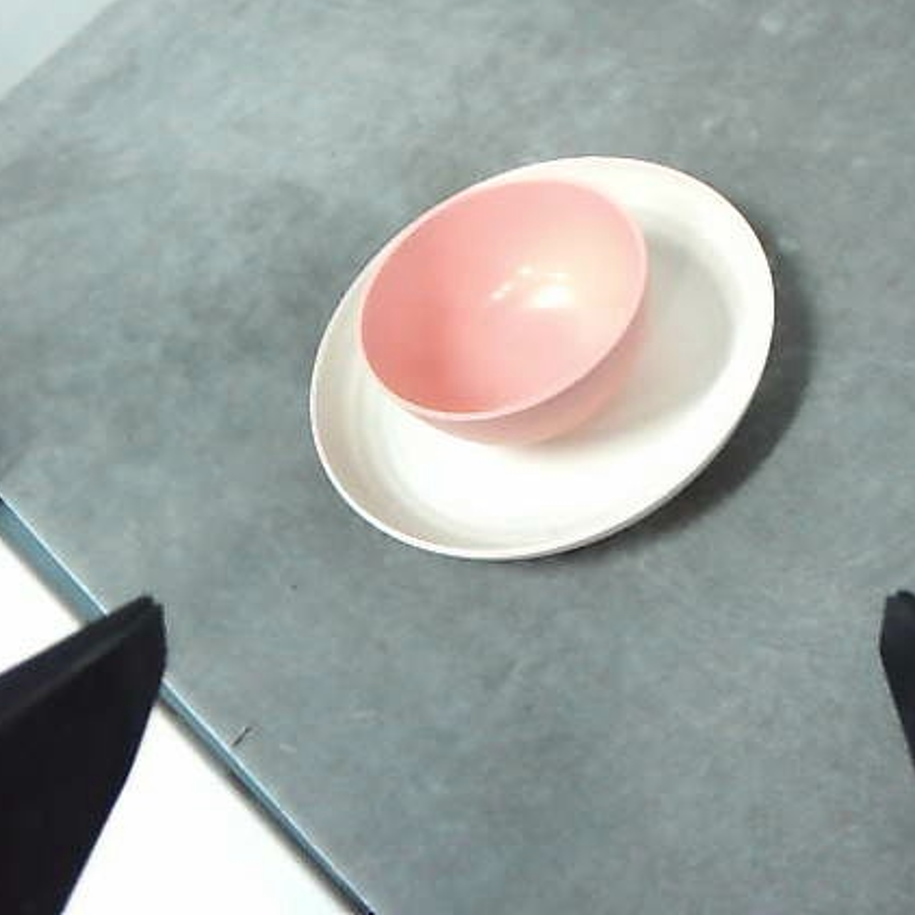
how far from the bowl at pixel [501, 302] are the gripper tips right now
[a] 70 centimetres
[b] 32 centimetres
b

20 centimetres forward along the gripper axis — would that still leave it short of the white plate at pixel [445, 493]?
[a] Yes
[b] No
a

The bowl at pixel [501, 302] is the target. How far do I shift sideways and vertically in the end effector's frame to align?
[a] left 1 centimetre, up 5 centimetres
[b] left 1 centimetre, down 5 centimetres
b

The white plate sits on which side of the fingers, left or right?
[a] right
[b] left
b

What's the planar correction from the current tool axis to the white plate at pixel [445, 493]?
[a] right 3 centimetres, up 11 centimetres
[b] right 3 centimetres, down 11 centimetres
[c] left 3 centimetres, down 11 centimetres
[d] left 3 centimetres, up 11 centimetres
c

